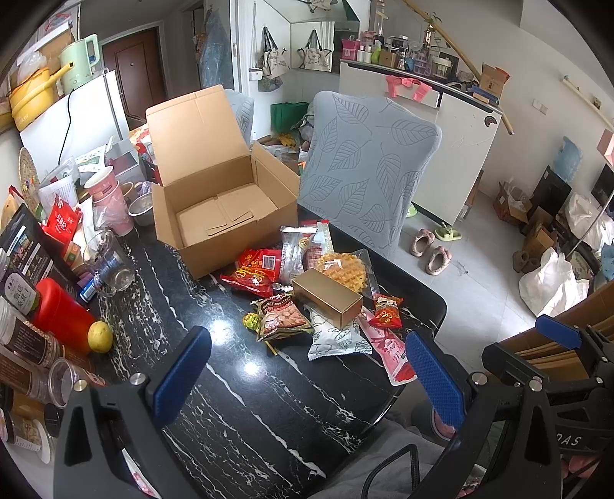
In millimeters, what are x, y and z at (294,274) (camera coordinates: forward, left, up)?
(390, 18, -24)

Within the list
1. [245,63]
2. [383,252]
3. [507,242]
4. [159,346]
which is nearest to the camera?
[159,346]

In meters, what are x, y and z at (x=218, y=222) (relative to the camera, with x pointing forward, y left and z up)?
(0.500, 0.195, 0.085)

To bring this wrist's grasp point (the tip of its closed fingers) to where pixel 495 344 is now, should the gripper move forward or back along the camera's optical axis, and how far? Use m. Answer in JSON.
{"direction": "back", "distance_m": 0.027}

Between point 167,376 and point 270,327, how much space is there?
24.7 centimetres

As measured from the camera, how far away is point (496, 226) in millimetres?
1655

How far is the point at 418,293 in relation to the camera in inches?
15.78

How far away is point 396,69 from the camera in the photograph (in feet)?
3.555

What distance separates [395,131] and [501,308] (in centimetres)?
136.6

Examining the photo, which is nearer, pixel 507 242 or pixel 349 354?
pixel 349 354

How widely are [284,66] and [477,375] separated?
8.059 feet

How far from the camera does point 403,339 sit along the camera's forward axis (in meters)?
0.346

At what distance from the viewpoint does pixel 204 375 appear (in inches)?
11.87

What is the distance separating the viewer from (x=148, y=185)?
53.3 cm

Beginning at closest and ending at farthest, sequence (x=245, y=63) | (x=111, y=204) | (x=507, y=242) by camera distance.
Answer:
1. (x=111, y=204)
2. (x=245, y=63)
3. (x=507, y=242)

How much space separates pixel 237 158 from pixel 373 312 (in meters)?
0.464

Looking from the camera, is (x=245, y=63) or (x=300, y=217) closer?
(x=300, y=217)

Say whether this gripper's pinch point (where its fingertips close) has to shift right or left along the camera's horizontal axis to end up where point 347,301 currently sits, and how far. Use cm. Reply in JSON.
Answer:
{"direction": "right", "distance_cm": 5.4}

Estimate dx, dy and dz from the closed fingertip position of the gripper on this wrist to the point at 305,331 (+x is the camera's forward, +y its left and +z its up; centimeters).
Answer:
(18.2, 0.0, -6.3)

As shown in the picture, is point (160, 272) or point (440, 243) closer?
point (160, 272)

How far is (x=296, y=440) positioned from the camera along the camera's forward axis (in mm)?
250

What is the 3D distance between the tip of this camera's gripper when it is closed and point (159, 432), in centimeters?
9.7

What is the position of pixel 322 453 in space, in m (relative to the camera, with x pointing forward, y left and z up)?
(0.239, -0.023, -0.261)

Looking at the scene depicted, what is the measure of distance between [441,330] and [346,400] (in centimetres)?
105.6

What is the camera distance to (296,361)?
0.325m

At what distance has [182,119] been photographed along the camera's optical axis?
0.463 m

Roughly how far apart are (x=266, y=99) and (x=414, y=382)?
96.13 inches
